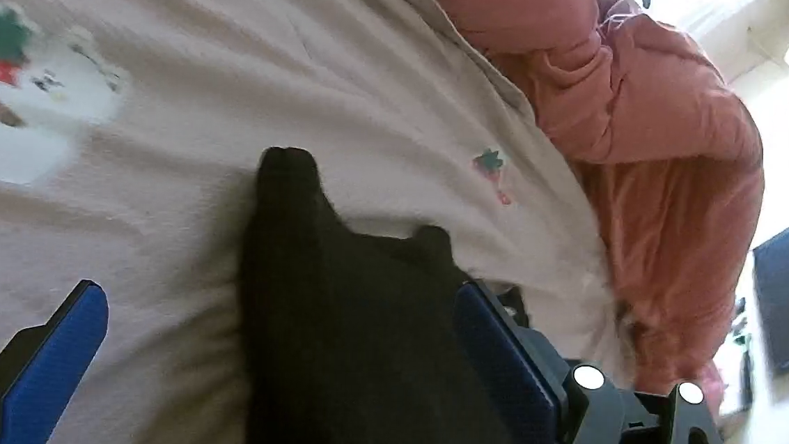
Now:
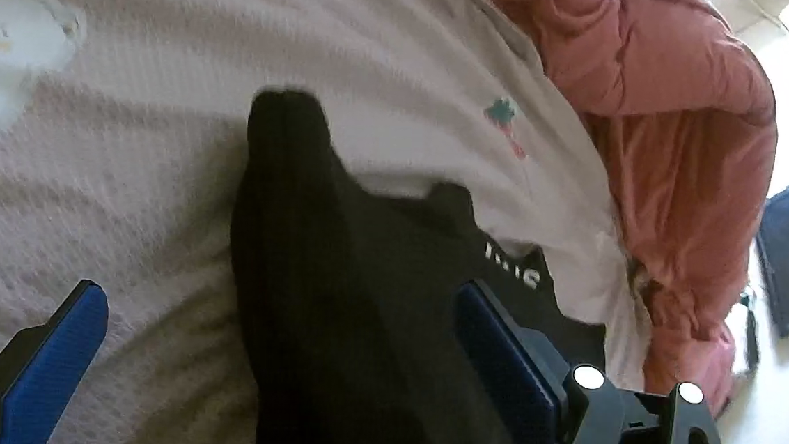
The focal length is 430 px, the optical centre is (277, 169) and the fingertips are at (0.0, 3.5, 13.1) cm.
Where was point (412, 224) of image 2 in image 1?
[394, 261]
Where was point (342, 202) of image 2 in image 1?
[330, 239]
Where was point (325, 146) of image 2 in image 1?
[317, 192]
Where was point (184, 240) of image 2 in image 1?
[203, 266]
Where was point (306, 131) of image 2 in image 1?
[301, 179]
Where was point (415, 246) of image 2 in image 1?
[396, 279]
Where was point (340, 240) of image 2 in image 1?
[329, 271]
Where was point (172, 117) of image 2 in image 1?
[197, 166]
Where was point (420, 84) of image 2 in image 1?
[414, 137]
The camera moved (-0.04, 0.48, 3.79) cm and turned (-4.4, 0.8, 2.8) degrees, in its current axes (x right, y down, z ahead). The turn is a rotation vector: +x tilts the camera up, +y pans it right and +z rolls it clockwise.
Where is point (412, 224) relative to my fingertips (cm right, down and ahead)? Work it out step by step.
Match in image 1: (394, 261)
Lens distortion: small
Without the rotation = (394, 261) rotated by (4.4, -0.8, -2.8) degrees = (390, 221)
Disparity in x = 390 − 412 = -22 px
Pixels from centre = 390 − 277 = 113 px
Depth = (focal length × move right − pixels from centre × move ahead) / disparity = (430 × (-0.04) − 113 × 3.79) / (-22) = (-17.2 − 428.27) / (-22) = -445.47 / (-22) = 20.2 cm
Right of the camera ≈ 6.6 cm
Down from the camera ≈ 2.7 cm
Offset = (right, down, depth) − fingertips = (6.6, 2.7, 20.2) − (0.0, 3.5, 13.1) = (6.6, -0.8, 7.1) cm
Between the fingers? no
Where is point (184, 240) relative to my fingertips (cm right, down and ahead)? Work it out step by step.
Match in image 1: (203, 266)
Lens distortion: small
Without the rotation = (203, 266) rotated by (4.4, -0.8, -2.8) degrees = (202, 236)
Disparity in x = 202 − 184 = 18 px
Pixels from centre = 202 − 277 = -75 px
Depth = (focal length × move right − pixels from centre × move ahead) / disparity = (430 × (-0.04) − (-75) × 3.79) / 18 = (-17.2 − (-284.25)) / 18 = 267.05 / 18 = 14.8 cm
Right of the camera = (x − centre x) × depth / focal length = (184 − 277) × 14.8 / 430 = -3.2 cm
Down from the camera = (y − centre y) × depth / focal length = (240 − 169) × 14.8 / 430 = 2.4 cm
Offset = (right, down, depth) − fingertips = (-3.2, 2.4, 14.8) − (0.0, 3.5, 13.1) = (-3.2, -1.1, 1.7) cm
Between the fingers? no
